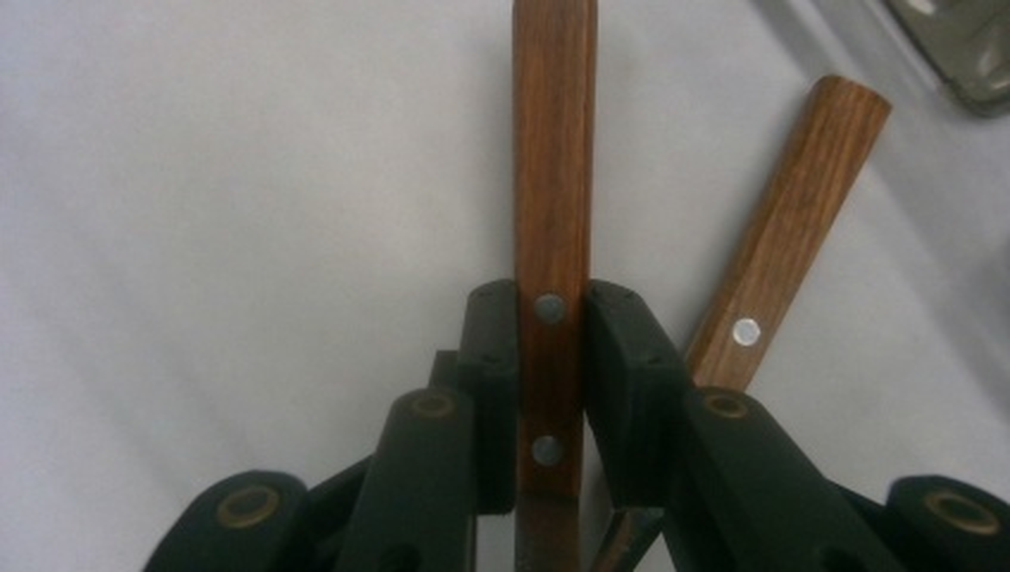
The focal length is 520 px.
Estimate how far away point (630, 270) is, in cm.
12.0
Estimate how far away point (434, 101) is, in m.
0.119
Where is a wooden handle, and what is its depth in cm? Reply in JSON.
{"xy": [551, 179], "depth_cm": 8.4}
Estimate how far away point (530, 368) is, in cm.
9.0
